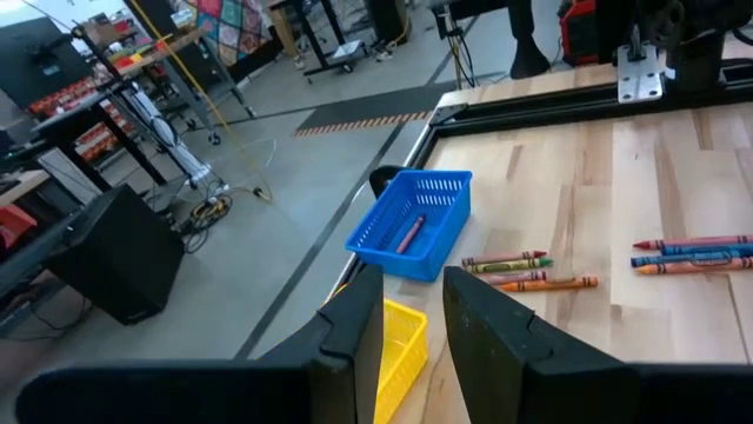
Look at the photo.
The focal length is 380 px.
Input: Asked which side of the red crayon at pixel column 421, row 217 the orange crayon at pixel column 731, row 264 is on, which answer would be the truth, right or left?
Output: right
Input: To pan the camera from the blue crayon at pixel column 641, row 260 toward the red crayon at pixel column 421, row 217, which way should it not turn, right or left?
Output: right
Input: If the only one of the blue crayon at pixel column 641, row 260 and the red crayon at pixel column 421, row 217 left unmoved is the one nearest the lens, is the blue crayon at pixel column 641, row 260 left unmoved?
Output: yes
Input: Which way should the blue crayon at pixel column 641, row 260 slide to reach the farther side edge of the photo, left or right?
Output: left
